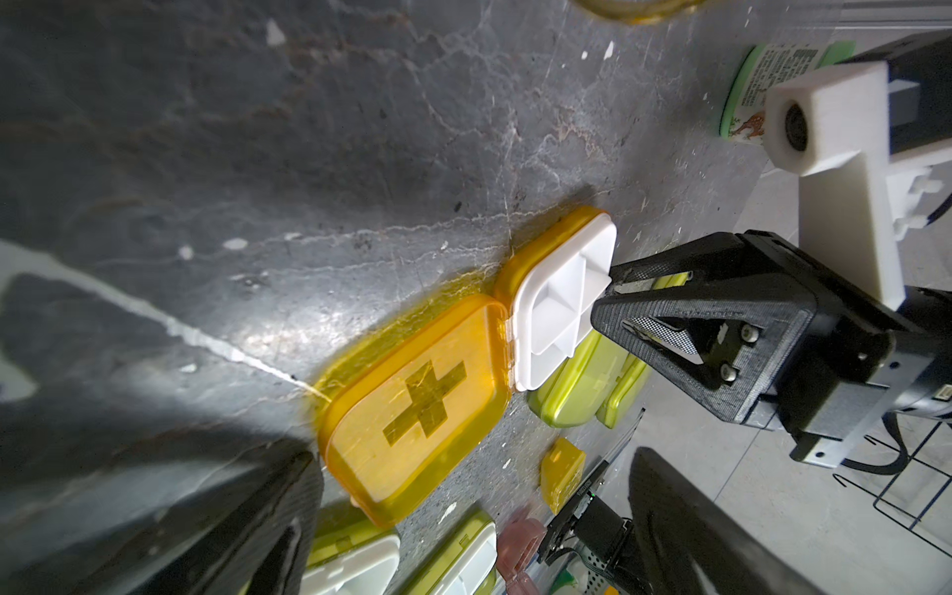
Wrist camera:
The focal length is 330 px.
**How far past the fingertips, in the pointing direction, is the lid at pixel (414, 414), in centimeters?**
2.2

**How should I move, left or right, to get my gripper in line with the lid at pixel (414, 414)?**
left

